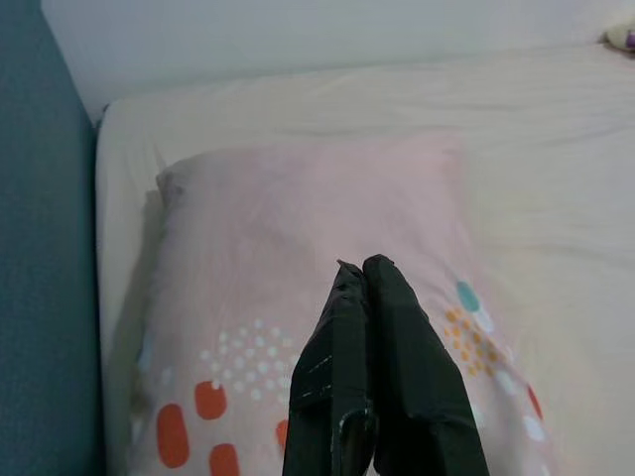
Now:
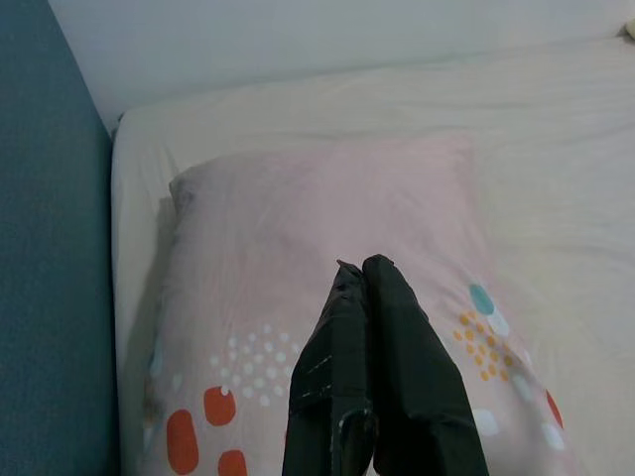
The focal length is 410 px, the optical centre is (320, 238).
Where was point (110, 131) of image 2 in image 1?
[94, 121]
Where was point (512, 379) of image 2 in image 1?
[496, 374]
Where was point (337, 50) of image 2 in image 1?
[327, 46]
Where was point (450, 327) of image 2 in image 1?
[438, 324]
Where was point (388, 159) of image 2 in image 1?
[378, 157]
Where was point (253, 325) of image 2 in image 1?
[244, 320]
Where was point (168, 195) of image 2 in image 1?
[155, 189]
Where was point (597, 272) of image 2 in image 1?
[577, 271]
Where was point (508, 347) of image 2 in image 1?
[492, 343]
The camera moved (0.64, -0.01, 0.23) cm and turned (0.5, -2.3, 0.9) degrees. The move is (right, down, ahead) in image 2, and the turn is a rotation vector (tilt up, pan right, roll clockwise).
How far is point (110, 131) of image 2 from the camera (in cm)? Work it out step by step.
Match in image 1: (94, 121)
Lens distortion: small
Without the rotation = (94, 121) rotated by (-0.5, 2.3, -0.9) degrees = (114, 131)
Disparity in x = 114 - 110 = 4 px, too small to triangulate
Depth ≈ 77.8 cm
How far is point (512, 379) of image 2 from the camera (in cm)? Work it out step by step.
Match in image 1: (496, 374)
Lens distortion: small
Without the rotation = (496, 374) rotated by (-0.5, 2.3, -0.9) degrees = (519, 378)
Disparity in x = 519 - 512 = 7 px, too small to triangulate
Depth ≈ 31.0 cm
